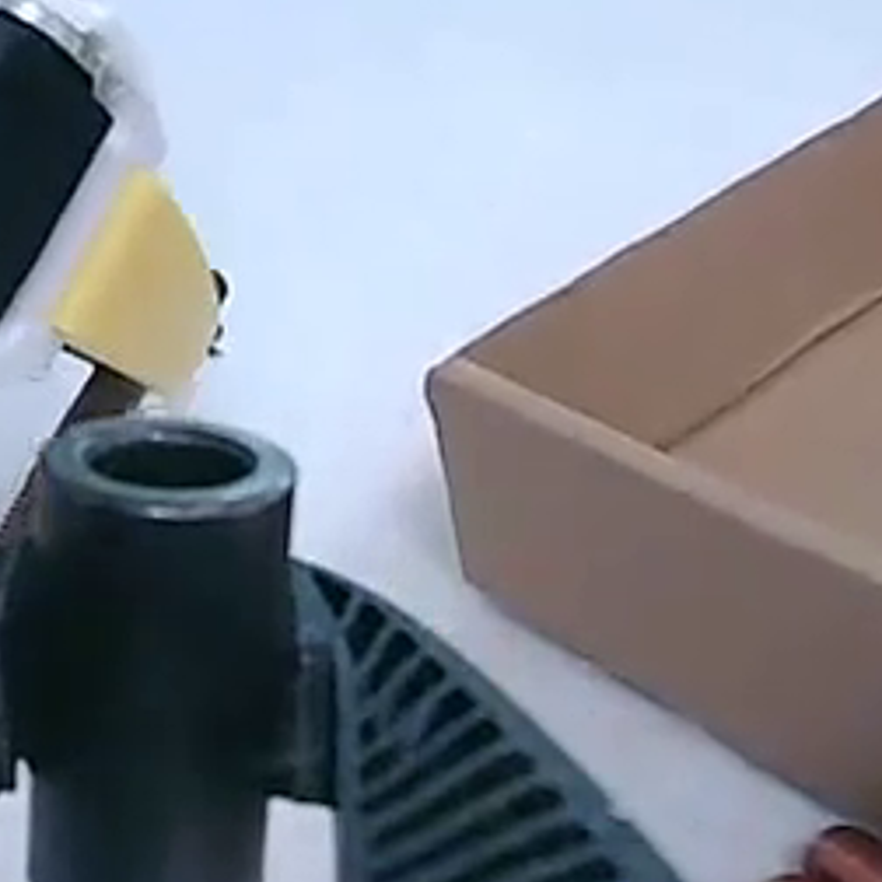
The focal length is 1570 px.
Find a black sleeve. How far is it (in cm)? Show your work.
Location: (152, 712)
Edge pixels: (5, 679), (299, 679)
Apparent span = 299 − 5 = 294 px
Actual span ≈ 2.2 cm
Distance = focal length × actual span ÷ apparent span = 1570 × 2.2 ÷ 294 = 11.7 cm
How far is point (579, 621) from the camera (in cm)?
22.9
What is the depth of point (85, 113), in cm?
21.0
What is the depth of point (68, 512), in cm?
11.4
